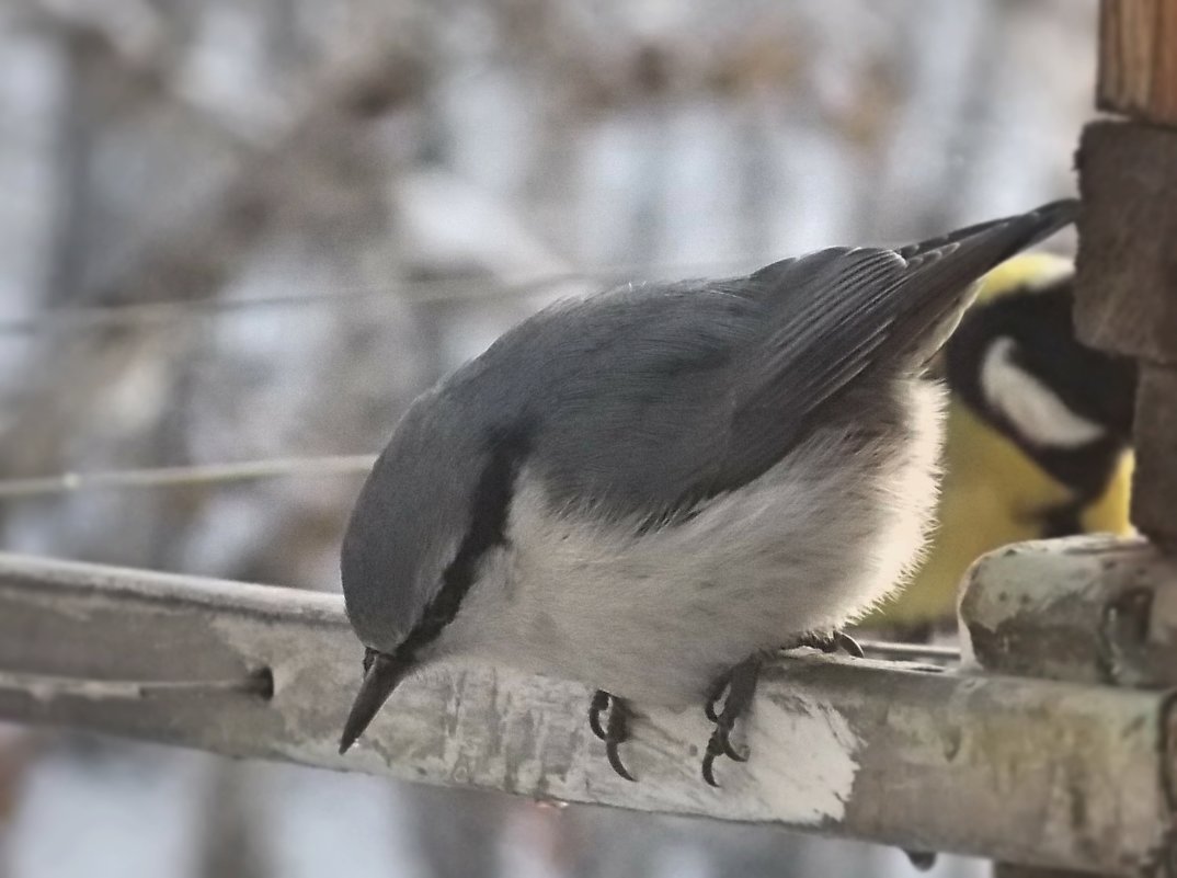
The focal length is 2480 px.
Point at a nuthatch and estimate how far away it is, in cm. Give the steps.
Position in the image: (670, 482)
Endpoints: (364, 636), (1076, 212)
Apparent size = √((1076 - 364)² + (636 - 212)²) = 829 px
True size ≈ 11.7 cm
Distance from the camera = focal length · true size / apparent size = 2480 · 11.7 / 829 = 35.0 cm
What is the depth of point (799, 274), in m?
0.375
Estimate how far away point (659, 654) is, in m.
0.340
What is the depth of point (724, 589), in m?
0.340
